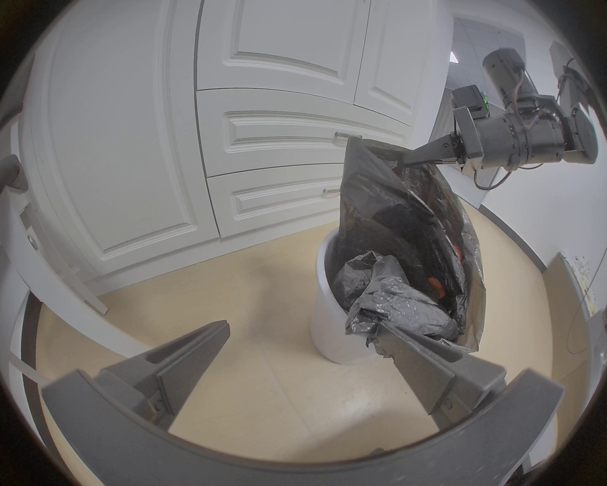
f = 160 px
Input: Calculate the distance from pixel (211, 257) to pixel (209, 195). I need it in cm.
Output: Straight line: 21.4cm.
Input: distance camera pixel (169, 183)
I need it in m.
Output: Looks like 0.280m.
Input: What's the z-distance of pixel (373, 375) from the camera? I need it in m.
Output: 0.292m from the camera.
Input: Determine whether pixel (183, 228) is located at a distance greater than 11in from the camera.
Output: Yes.
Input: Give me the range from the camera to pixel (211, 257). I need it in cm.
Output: Its depth is about 47.9cm.
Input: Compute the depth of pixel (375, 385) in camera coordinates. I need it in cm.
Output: Roughly 27.5cm from the viewpoint.
